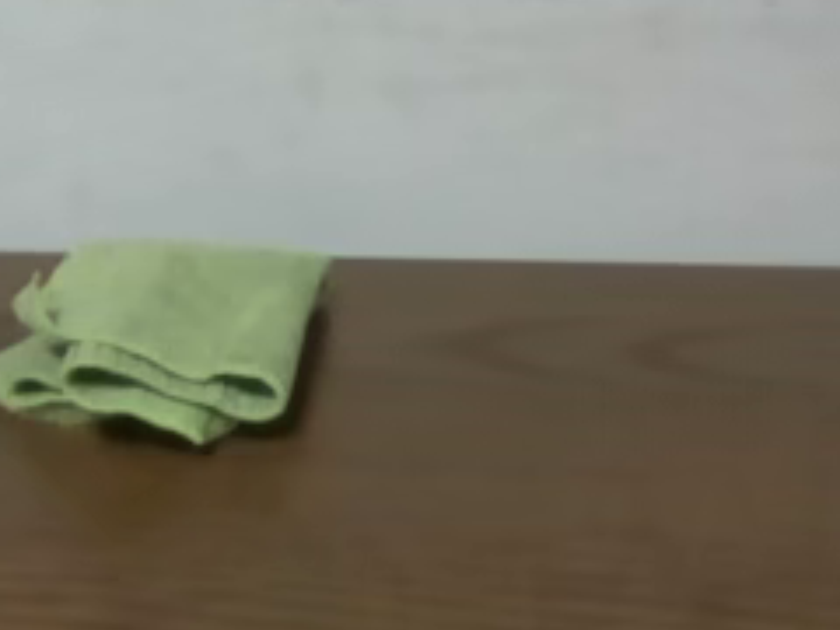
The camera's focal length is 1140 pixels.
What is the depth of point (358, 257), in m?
0.64
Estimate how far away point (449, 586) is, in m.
0.39
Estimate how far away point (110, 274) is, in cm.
51.6
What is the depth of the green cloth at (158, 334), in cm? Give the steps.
Actual size ≈ 12.7 cm
Opposite edges: (16, 314), (300, 355)
Size in the image = √((300 − 16)² + (355 − 314)²) = 287 px
Distance from the camera = focal length × actual size / size in the image = 1140 × 12.7 / 287 = 50.4 cm
